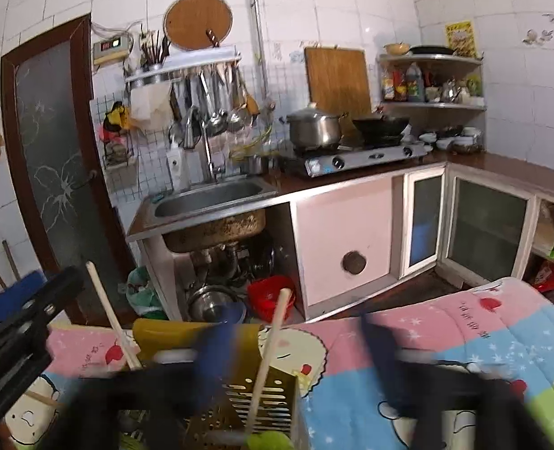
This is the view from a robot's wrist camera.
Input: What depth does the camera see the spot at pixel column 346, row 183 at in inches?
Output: 42.3
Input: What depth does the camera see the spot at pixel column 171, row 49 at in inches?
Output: 45.3
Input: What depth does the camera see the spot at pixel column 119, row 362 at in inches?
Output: 13.1
